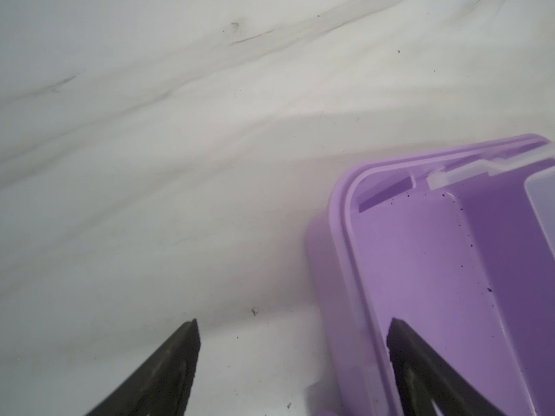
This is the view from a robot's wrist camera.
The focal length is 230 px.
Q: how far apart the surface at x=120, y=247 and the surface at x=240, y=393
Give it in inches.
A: 4.1
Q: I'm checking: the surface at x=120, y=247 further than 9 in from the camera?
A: No.
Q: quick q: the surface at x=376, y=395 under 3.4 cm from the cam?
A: No.
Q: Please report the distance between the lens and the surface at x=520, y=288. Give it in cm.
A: 15.7
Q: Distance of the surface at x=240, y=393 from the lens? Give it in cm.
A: 13.5
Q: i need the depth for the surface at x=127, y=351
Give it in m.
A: 0.131
